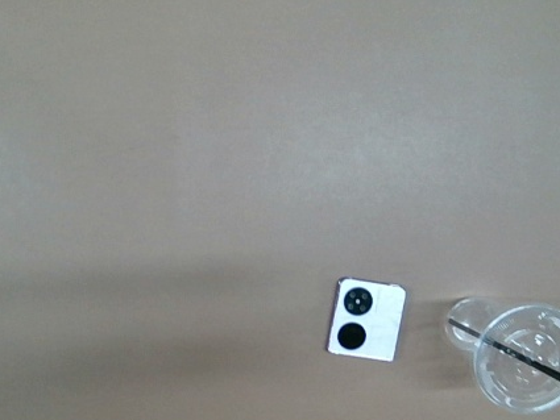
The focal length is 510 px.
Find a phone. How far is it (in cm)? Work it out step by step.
Pixel: (368, 307)
Endpoints: (361, 358), (372, 282)
Size in pixels = sqrt((372 - 361)^2 + (358 - 282)^2) = 77 px
True size ≈ 8.6 cm
Depth = focal length * true size / size in pixels = 510 * 8.6 / 77 = 57.0 cm
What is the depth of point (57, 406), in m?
0.580
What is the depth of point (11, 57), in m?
0.531
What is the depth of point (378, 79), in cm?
54.0
